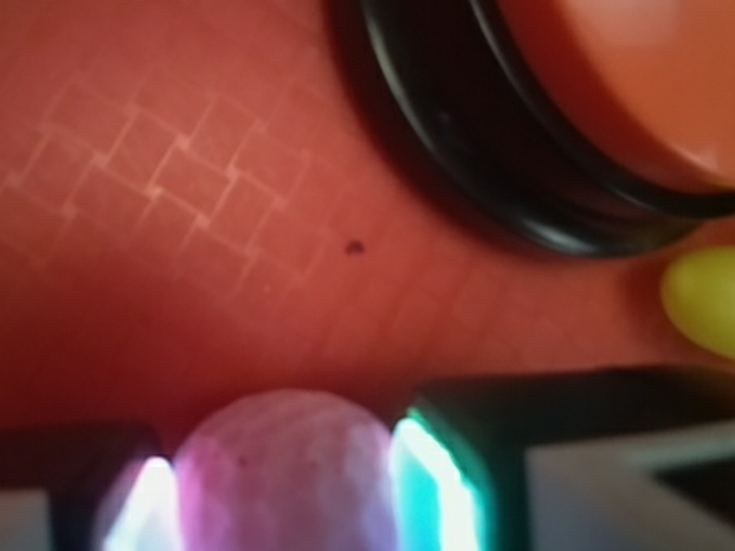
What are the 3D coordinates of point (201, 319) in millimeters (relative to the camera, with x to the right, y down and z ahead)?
(-24, 6, 75)

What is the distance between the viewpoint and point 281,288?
79 millimetres

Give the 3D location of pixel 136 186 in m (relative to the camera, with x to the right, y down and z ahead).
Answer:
(-0.032, -0.012, 0.071)

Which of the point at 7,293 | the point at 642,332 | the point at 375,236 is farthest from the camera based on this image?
the point at 642,332

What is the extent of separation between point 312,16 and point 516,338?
6.3cm

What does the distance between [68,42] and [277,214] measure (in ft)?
0.123

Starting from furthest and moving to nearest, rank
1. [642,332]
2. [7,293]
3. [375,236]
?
[642,332] → [375,236] → [7,293]

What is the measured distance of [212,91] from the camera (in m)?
0.074

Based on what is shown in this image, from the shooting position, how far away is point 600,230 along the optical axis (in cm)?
8.6

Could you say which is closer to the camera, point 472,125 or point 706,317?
point 472,125

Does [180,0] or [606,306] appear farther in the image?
[606,306]

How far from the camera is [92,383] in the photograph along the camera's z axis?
6.9 cm

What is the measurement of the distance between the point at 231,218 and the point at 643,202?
5.6 cm

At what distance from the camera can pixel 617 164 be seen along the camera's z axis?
2.73 inches

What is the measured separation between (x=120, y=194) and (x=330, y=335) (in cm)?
3.7

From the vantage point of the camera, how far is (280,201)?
7.9cm

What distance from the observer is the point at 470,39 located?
6.5 centimetres

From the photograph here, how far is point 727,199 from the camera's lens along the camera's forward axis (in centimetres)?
7.8

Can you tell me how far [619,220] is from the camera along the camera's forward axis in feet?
0.270

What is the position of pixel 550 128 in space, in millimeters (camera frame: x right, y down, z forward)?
(22, -18, 66)

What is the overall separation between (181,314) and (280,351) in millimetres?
16

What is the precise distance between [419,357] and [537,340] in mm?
24

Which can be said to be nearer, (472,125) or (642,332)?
(472,125)
